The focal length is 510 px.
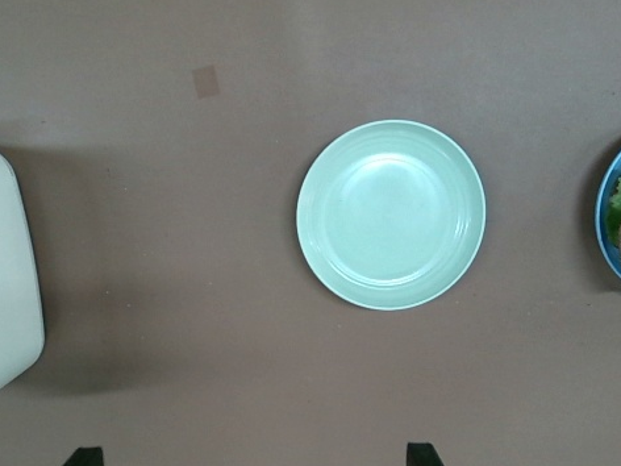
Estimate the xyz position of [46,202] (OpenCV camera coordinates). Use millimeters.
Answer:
(-284, -33, 538)

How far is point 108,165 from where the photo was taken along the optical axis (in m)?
0.538

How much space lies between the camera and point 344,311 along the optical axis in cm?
56.9

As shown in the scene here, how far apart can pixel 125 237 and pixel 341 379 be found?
11.37 inches

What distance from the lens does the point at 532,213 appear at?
570 mm

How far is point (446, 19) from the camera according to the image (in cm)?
54.4

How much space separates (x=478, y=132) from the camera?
0.557 metres

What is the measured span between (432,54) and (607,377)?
419 mm

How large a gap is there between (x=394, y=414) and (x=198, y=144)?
1.233ft

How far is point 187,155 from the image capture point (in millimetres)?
542

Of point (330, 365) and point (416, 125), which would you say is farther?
point (330, 365)

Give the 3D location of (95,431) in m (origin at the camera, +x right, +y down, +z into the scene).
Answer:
(-0.250, 0.230, 0.568)

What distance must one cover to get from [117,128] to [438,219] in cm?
35.4

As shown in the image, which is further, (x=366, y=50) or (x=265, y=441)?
(x=265, y=441)

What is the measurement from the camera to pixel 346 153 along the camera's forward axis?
538 millimetres

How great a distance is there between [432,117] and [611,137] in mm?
197

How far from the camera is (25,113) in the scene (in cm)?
52.8

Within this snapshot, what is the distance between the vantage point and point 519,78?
0.554 meters

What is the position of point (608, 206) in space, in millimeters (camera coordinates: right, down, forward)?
(320, -28, 559)

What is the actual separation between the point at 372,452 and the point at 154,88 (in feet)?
1.558
